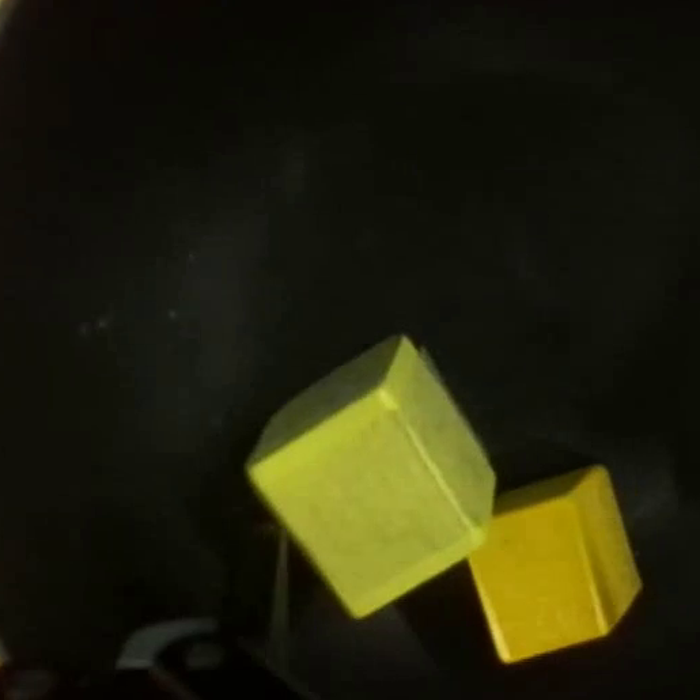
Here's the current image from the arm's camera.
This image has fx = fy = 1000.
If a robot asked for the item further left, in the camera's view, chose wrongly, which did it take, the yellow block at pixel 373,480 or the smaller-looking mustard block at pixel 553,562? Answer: the smaller-looking mustard block
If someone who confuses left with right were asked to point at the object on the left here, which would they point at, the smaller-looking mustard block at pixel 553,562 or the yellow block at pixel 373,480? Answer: the smaller-looking mustard block
